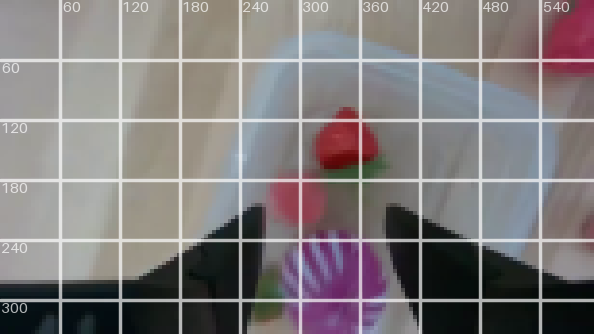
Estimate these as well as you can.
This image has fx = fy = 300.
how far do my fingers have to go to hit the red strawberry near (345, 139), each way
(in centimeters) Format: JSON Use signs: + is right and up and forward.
{"right_cm": 1.2, "up_cm": 2.0, "forward_cm": 4.5}
